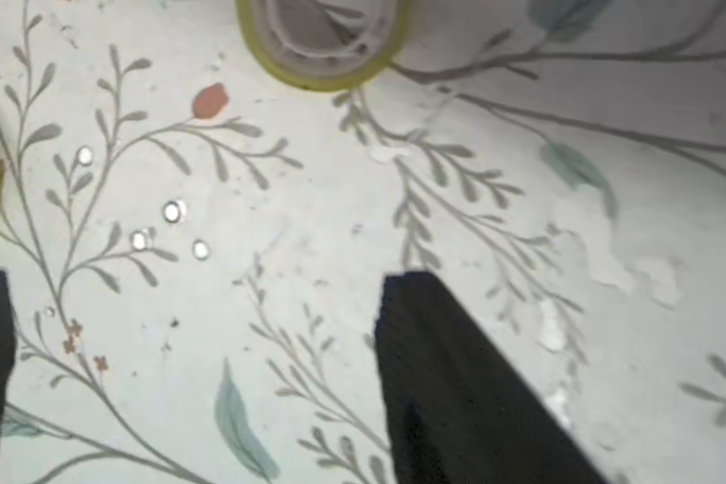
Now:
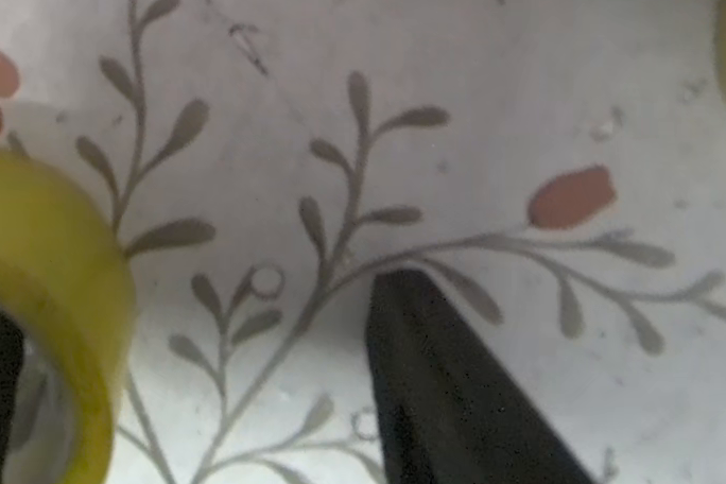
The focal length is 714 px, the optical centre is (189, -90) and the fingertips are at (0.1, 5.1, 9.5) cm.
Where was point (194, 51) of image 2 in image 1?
[48, 40]
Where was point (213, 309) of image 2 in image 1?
[63, 173]
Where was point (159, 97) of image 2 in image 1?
[36, 63]
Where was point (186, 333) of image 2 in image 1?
[52, 188]
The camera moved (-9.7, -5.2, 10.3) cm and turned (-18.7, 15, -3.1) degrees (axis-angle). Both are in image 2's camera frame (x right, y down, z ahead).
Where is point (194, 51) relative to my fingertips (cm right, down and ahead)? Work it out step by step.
Match in image 1: (48, 40)
Lens distortion: small
Without the rotation = (48, 40) rotated by (18.7, -15, 3.1) degrees = (-163, -209)
Parallax in x = -163 - 194 = -357 px
Pixels from centre = -163 - 189 = -352 px
Depth = (focal length · move right - pixels from centre · move ahead) / parallax = (714 · (-9.7) - (-352) · 10.3) / (-357) = (-6925.8 - (-3625.6)) / (-357) = -3300.2 / (-357) = 9.2 cm
Right of the camera = (x - centre x) · depth / focal length = (194 - 189) · 9.2 / 714 = 0.1 cm
Down from the camera = (y - centre y) · depth / focal length = (51 - (-90)) · 9.2 / 714 = 1.8 cm
Offset = (right, down, depth) - fingertips = (0.1, 1.8, 9.2) - (0.1, 5.1, 9.5) = (0.0, -3.3, -0.3) cm
If I closed now, would that point be between the fingertips? no
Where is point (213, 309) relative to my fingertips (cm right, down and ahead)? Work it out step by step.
Match in image 1: (63, 173)
Lens distortion: small
Without the rotation = (63, 173) rotated by (18.7, -15, 3.1) degrees = (-139, -73)
Parallax in y = -73 - 309 = -382 px
Pixels from centre = -73 - (-90) = 17 px
Depth = (focal length · move down - pixels from centre · move ahead) / parallax = (714 · (-5.2) - 17 · 10.3) / (-382) = (-3712.8 - 175.1) / (-382) = -3887.9 / (-382) = 10.2 cm
Right of the camera ≈ 0.4 cm
Down from the camera ≈ 5.3 cm
Offset = (right, down, depth) - fingertips = (0.4, 5.3, 10.2) - (0.1, 5.1, 9.5) = (0.3, 0.2, 0.7) cm
If I closed now, would that point be between the fingertips? yes
